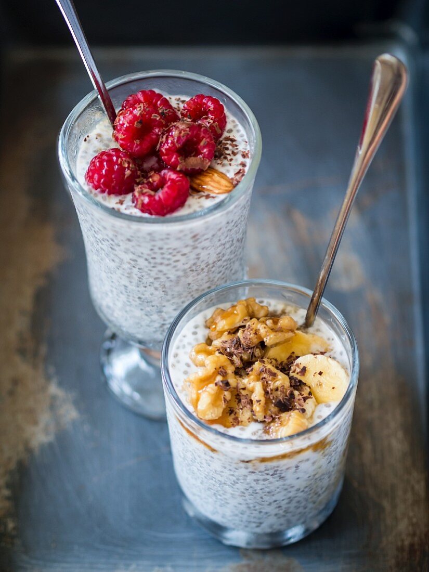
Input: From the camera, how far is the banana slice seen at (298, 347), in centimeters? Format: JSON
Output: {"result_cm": 45.6}
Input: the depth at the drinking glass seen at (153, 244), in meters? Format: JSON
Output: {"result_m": 0.445}
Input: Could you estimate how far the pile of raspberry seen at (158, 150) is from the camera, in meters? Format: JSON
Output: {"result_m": 0.456}
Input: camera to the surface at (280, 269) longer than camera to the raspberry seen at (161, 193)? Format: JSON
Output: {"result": true}
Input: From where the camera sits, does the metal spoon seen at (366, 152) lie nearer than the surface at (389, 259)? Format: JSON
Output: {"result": true}
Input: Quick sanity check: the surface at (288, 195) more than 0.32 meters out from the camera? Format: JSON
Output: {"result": true}
